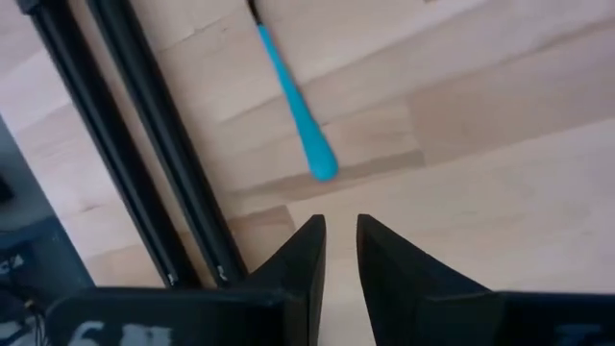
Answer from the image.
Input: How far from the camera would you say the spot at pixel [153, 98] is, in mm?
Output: 224
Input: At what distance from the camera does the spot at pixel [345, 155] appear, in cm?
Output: 21.5
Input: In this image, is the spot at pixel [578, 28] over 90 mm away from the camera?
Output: Yes.
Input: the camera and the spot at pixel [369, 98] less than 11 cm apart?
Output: No.
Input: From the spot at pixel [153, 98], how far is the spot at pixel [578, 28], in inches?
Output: 10.3
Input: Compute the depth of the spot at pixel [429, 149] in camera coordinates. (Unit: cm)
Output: 19.9
